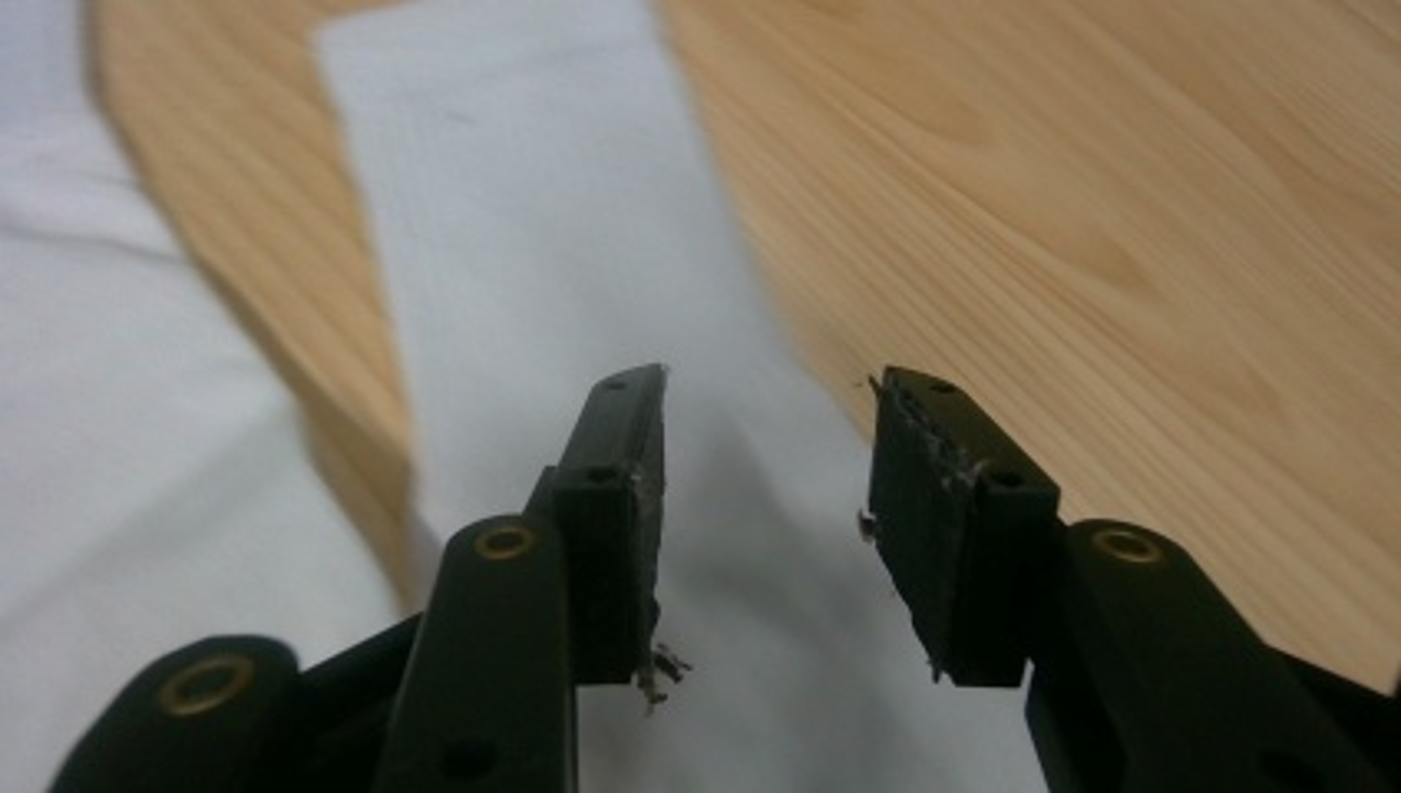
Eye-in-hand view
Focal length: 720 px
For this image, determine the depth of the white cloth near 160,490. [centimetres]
I'd say 12.2 cm.
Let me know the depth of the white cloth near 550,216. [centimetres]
14.8 cm or so.
